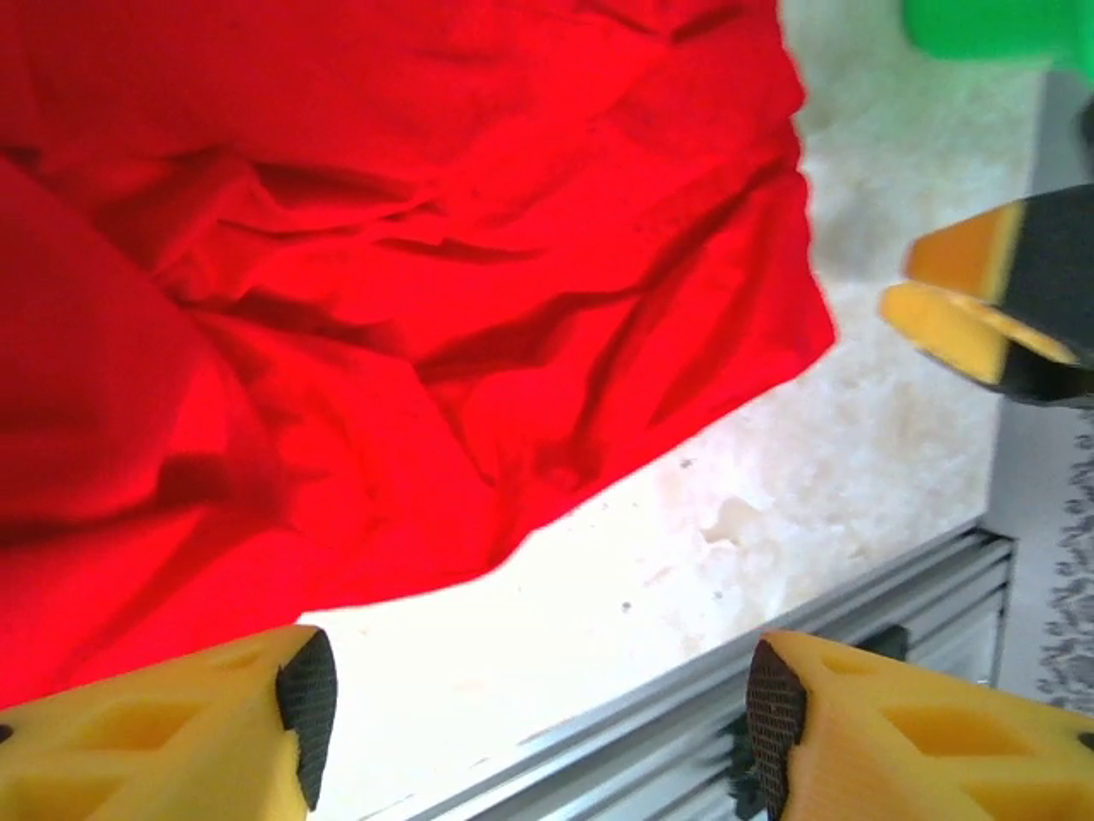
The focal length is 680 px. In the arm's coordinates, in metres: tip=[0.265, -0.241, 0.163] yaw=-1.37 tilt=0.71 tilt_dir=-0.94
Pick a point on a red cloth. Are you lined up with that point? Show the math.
Red cloth: pixel (370, 277)
Spot straight below the gripper: (275, 477)
Error right in the picture ≈ 0.038 m
Error up in the picture ≈ 0.055 m
Picture right, in the arm's axes = (cos(yaw), sin(yaw)) = (cos(-1.37), sin(-1.37)) = (0.199, -0.980)
Picture up, in the arm's axes = (-sin(yaw), cos(yaw)) = (0.980, 0.199)
Move = error right × picture right + error up × picture up = 0.038 × (0.199, -0.980) + 0.055 × (0.980, 0.199) = (0.061, -0.026) m
New position = tip + move = (0.265, -0.241) + (0.061, -0.026) = (0.326, -0.267) m
Length of the move = √(0.061² + (-0.026)²) = 0.066 m
Lined up (within 0.02 m)? 0.066 ≥ 0.02, so no
